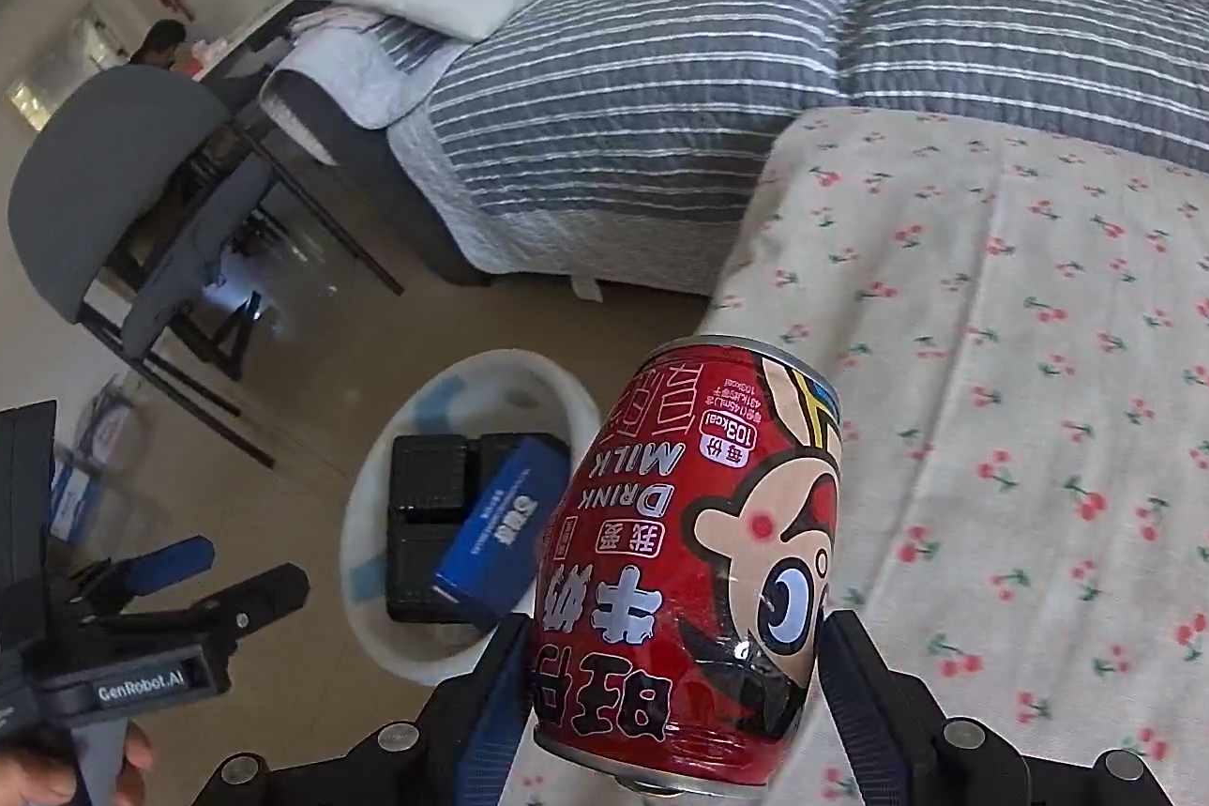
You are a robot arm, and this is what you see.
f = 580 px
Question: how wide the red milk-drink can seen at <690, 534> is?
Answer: About 5.5 centimetres.

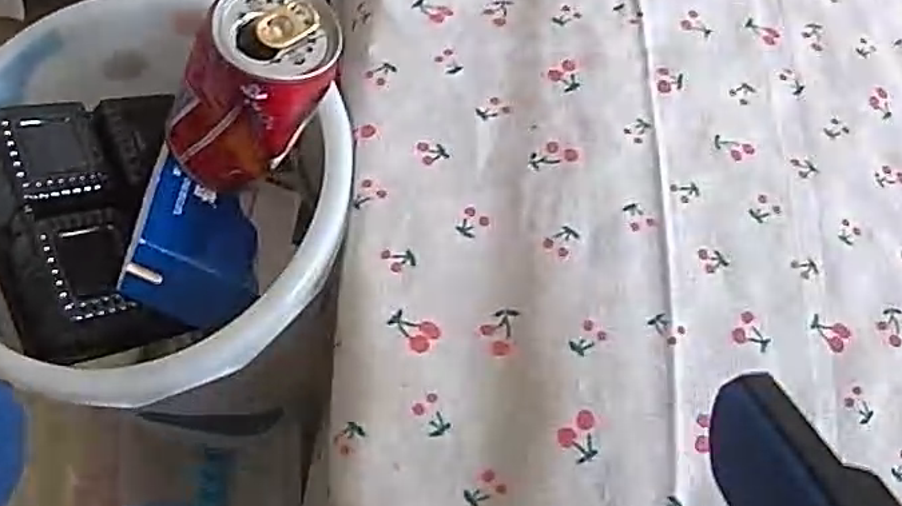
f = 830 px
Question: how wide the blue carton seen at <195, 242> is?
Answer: About 5.1 centimetres.

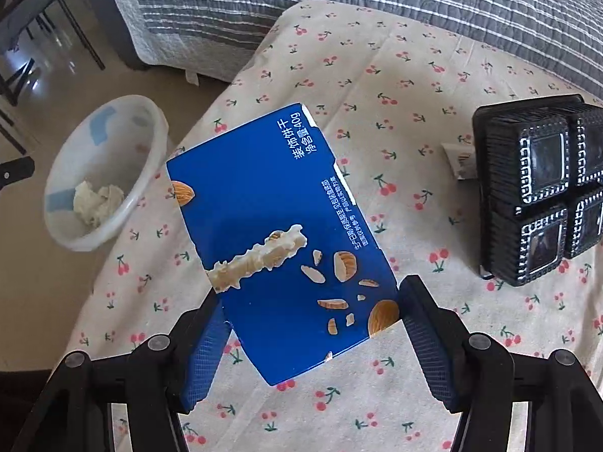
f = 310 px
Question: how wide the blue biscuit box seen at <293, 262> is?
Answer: About 5.5 centimetres.

